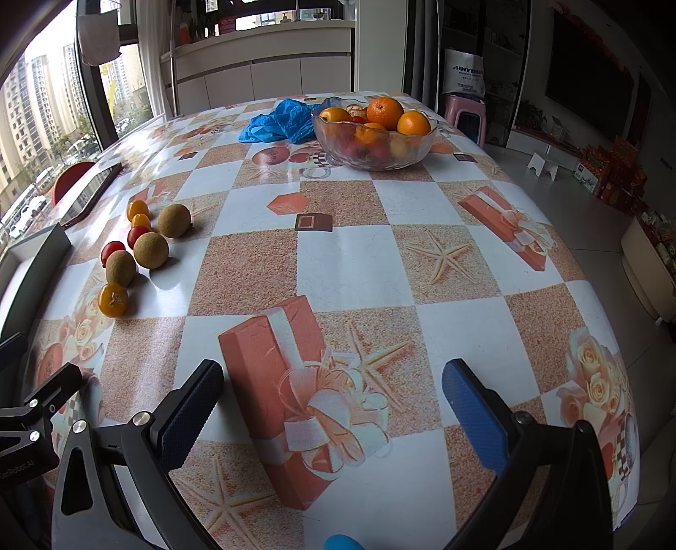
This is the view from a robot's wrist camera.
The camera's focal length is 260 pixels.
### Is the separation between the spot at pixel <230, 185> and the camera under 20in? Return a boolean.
True

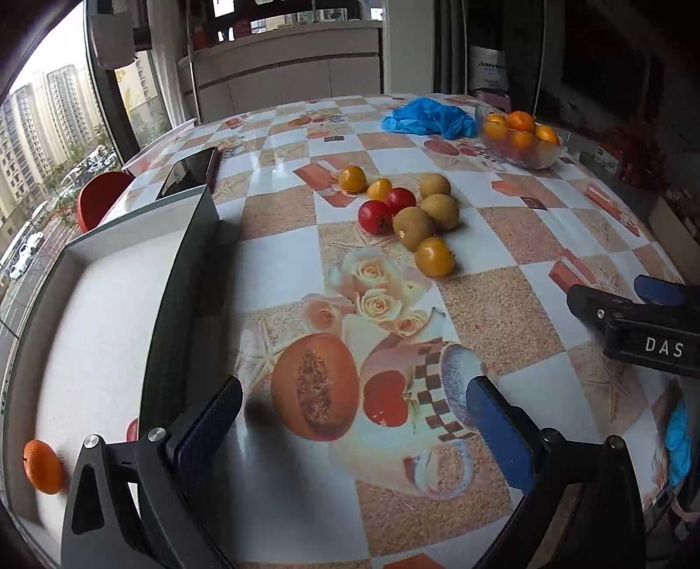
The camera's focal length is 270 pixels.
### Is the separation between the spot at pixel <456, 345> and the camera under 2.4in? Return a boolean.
False

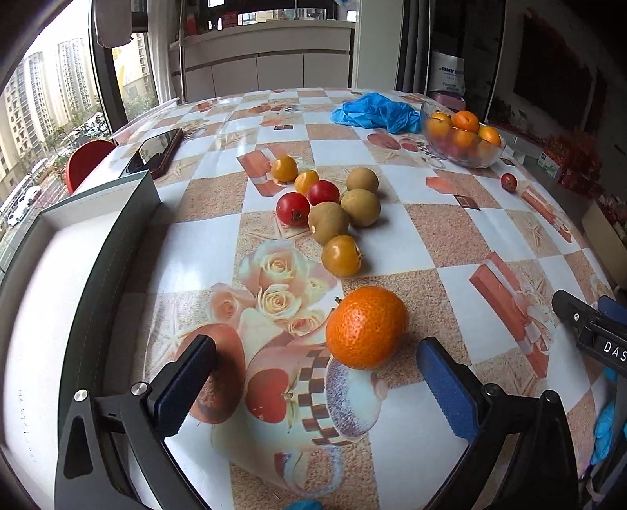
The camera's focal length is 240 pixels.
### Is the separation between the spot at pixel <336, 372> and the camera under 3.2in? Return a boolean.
False

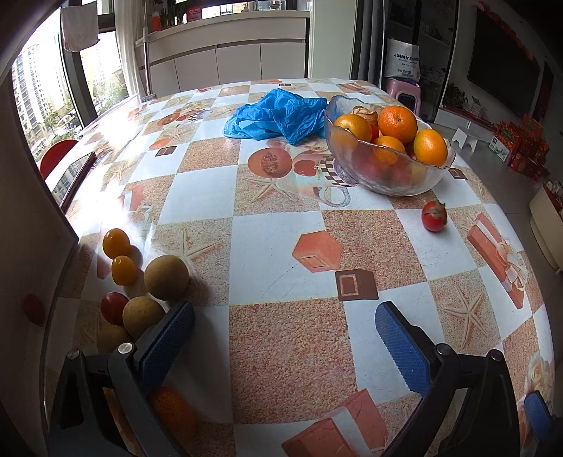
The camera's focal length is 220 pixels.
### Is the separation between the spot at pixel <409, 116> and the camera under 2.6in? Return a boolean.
False

